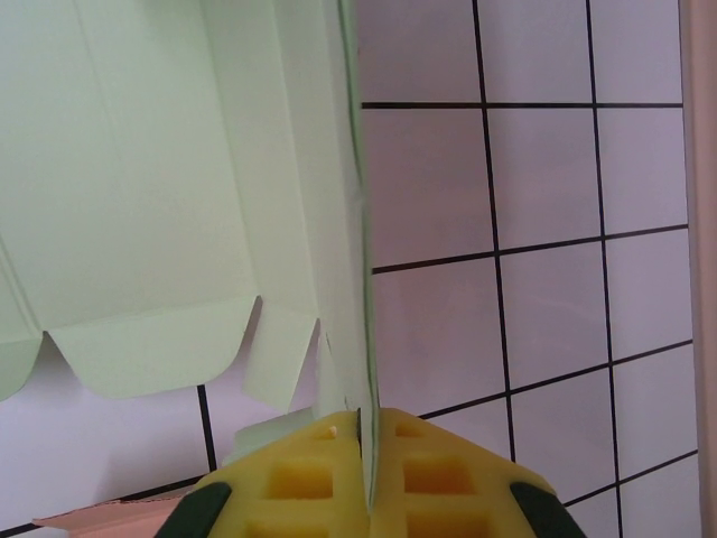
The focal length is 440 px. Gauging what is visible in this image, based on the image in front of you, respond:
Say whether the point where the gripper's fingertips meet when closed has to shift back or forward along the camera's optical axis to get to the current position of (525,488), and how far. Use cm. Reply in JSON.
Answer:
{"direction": "back", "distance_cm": 3.2}

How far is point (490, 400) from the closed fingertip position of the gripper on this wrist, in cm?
23.8

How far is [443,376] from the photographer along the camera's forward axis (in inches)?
11.53

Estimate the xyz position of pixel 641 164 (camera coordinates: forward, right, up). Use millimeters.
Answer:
(349, 225, 87)

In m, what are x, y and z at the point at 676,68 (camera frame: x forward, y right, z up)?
(0.358, 0.260, 0.167)

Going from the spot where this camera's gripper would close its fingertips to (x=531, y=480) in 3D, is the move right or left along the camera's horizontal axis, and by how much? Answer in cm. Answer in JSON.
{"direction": "right", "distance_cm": 2.3}

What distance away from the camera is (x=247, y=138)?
195 mm

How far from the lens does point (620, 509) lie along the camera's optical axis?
35.7cm

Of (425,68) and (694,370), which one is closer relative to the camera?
(425,68)

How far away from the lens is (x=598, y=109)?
33.1cm

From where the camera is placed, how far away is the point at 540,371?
1.055 ft

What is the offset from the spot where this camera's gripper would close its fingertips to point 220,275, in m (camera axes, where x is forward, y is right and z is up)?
(0.110, -0.066, 0.034)

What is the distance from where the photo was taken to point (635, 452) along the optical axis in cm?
36.1

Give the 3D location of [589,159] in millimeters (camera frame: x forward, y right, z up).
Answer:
(330, 174, 86)

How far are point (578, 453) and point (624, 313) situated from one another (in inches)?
4.54

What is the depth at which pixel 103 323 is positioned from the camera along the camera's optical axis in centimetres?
19.4

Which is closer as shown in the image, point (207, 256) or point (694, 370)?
point (207, 256)

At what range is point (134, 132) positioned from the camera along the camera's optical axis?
0.613 feet

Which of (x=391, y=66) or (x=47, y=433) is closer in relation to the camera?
(x=47, y=433)

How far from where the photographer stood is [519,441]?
0.318 meters

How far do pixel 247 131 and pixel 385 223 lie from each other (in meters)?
0.108

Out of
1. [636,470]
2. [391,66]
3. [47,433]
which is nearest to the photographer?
[47,433]

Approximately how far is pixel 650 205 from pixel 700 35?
15.2cm

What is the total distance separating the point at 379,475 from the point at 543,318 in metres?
0.290

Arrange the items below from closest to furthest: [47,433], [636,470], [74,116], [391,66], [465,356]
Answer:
[74,116], [47,433], [391,66], [465,356], [636,470]

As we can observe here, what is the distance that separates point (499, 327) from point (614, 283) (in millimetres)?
113

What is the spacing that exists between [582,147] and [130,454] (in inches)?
13.97
